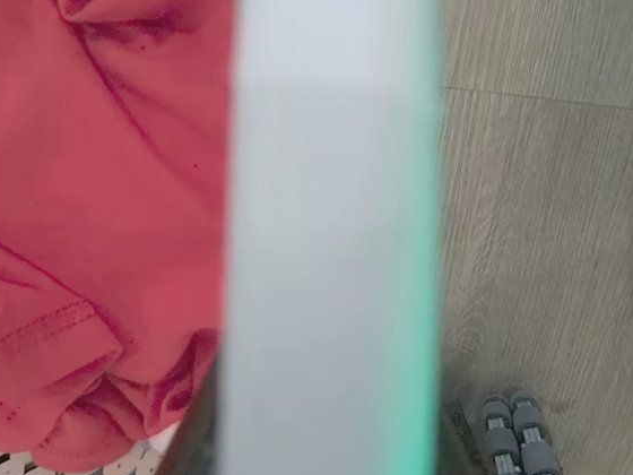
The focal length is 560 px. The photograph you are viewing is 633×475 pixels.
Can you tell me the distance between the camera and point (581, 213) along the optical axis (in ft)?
1.34

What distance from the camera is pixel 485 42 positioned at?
38.3cm

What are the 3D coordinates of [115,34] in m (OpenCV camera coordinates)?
(-0.060, -0.061, 0.160)

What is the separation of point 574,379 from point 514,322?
7.0 cm

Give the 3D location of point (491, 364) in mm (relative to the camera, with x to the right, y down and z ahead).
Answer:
(140, 101, 459)

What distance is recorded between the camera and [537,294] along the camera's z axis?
434mm

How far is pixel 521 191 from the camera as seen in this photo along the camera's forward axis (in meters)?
0.41

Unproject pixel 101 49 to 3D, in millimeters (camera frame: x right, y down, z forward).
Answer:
(-64, -56, 158)

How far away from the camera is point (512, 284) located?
43.4 centimetres

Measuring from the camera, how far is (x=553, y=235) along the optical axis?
41.7 cm

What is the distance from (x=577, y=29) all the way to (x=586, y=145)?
0.265 ft

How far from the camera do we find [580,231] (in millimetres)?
413

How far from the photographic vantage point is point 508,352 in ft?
1.49

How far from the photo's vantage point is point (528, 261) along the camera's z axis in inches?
16.78
